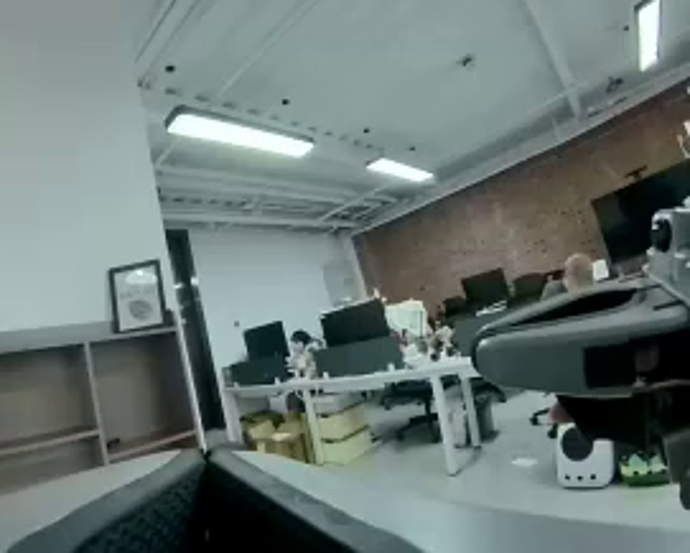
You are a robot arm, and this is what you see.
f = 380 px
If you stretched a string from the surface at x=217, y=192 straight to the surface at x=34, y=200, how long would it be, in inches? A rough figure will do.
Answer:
121 inches
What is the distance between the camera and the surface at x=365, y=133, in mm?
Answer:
3618 millimeters
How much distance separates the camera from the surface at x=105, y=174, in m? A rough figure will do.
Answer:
0.87 meters
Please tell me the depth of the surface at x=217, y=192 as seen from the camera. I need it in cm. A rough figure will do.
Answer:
365 centimeters
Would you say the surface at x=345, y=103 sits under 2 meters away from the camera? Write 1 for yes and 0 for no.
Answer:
0
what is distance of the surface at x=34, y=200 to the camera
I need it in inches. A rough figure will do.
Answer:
27 inches
